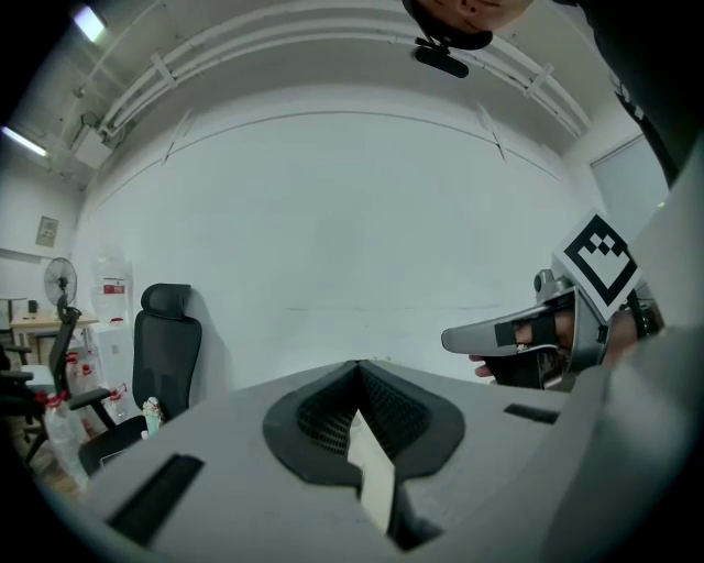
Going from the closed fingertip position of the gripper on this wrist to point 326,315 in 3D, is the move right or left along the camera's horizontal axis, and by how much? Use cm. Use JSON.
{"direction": "left", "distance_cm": 11.4}

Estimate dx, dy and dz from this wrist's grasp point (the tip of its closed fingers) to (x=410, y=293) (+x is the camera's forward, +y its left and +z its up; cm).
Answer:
(55.4, -23.2, 0.1)

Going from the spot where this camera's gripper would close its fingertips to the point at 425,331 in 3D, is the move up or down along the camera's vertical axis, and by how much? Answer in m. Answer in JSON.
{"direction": "down", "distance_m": 0.162}

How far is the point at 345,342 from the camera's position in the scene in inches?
25.39

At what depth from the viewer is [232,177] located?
0.711 meters

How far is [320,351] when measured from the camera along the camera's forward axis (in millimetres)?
641

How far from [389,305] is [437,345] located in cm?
28.0

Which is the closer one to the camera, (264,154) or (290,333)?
(290,333)

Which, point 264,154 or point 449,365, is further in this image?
point 264,154

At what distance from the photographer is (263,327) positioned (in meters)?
0.650

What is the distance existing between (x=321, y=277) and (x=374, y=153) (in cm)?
67.9

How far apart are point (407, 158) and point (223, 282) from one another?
1088 millimetres

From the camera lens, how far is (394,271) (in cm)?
67.1

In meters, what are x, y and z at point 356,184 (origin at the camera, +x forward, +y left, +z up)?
(0.704, -0.020, 0.444)

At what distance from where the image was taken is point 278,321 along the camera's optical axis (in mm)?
652

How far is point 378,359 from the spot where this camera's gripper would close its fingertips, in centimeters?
60.2

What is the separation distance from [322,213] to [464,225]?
669 millimetres

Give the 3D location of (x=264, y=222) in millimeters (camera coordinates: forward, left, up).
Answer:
(687, 402, 265)

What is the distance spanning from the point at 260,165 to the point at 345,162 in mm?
460

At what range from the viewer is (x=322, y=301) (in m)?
0.659

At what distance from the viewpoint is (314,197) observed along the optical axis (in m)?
0.697

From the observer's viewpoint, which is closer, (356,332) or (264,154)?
(356,332)

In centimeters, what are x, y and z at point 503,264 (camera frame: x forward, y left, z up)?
(67.8, -76.9, 8.2)

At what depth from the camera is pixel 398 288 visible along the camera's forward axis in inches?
26.18

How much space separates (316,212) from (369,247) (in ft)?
0.917
